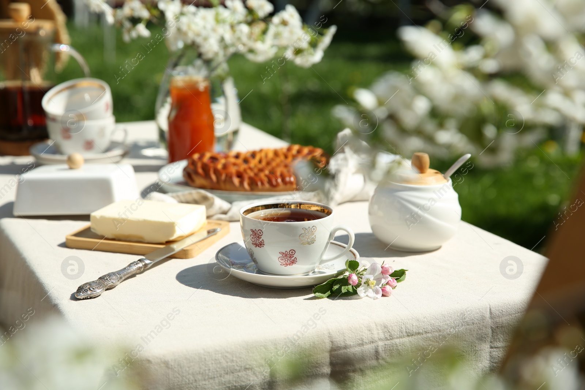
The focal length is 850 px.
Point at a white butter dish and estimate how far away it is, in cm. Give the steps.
Pixel: (74, 189)
Endpoints: (16, 196), (136, 180)
Size in the image = √((136 − 16)² + (196 − 180)²) = 121 px
Actual size ≈ 15.2 cm
Distance from the camera = focal length × actual size ÷ size in the image = 850 × 15.2 ÷ 121 = 106.8 cm
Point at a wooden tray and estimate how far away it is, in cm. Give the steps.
Pixel: (141, 248)
Endpoints: (65, 244), (229, 231)
Size in the image = √((229 − 65)² + (244 − 231)²) = 165 px
Actual size ≈ 18.8 cm
Distance from the camera = focal length × actual size ÷ size in the image = 850 × 18.8 ÷ 165 = 96.8 cm
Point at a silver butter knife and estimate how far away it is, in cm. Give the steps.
Pixel: (138, 266)
Endpoints: (76, 296), (219, 227)
Size in the image = √((219 − 76)² + (296 − 227)²) = 159 px
Actual size ≈ 16.7 cm
Distance from the camera = focal length × actual size ÷ size in the image = 850 × 16.7 ÷ 159 = 89.3 cm
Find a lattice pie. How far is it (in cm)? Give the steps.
Pixel: (251, 168)
Endpoints: (183, 175), (327, 161)
Size in the image = √((327 − 183)² + (175 − 161)²) = 145 px
Actual size ≈ 19.6 cm
Distance from the camera = focal length × actual size ÷ size in the image = 850 × 19.6 ÷ 145 = 114.9 cm
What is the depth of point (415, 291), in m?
0.88
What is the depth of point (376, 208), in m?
0.98
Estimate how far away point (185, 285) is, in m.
0.89
